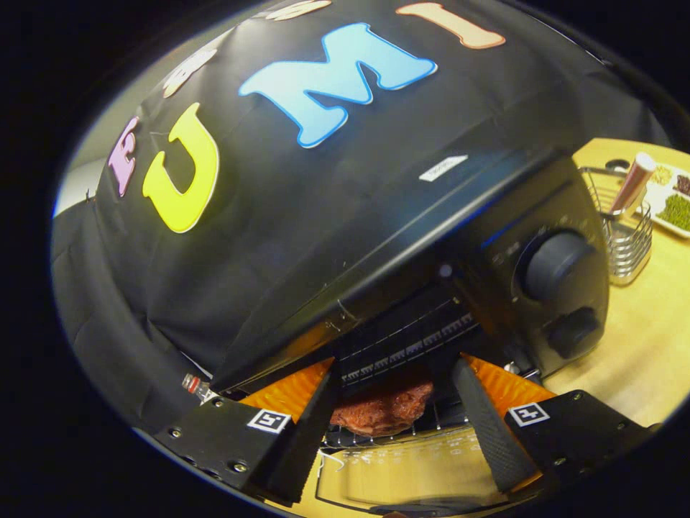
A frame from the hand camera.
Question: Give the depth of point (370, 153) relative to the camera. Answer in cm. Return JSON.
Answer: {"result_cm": 38.4}

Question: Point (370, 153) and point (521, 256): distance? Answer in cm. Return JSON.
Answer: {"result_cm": 38.6}

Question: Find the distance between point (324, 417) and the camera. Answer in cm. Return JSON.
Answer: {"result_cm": 9.5}

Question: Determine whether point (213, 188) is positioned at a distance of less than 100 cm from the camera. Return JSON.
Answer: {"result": true}

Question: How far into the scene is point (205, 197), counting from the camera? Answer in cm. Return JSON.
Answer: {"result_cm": 43.9}

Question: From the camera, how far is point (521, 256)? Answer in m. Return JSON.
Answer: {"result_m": 0.066}

